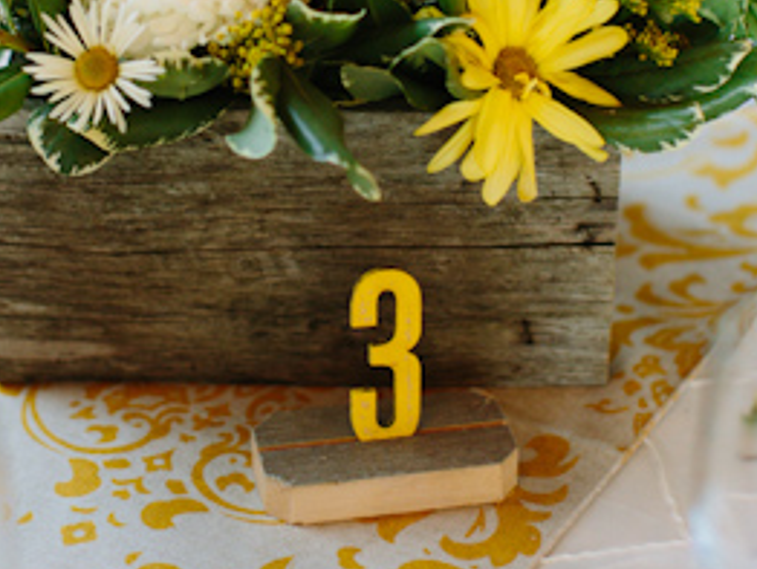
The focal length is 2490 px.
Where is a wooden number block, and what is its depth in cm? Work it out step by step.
Pixel: (388, 466)
Edge pixels: (255, 472), (515, 452)
Size in the image = √((515 − 255)² + (472 − 452)²) = 261 px
Physical size ≈ 12.2 cm
Depth = focal length × physical size ÷ size in the image = 2490 × 12.2 ÷ 261 = 116.4 cm
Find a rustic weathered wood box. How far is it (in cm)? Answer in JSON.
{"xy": [296, 261], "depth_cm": 121.6}
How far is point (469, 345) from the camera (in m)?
1.231
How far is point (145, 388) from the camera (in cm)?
124.6
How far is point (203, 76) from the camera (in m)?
1.131
